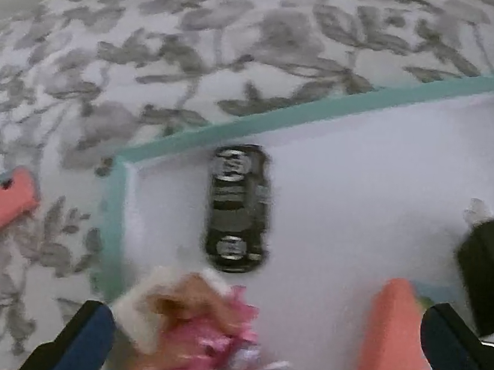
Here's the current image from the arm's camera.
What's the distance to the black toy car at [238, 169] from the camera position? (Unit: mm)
194 millimetres
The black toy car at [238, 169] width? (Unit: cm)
3.0 centimetres
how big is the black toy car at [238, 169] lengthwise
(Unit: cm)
6.9 centimetres
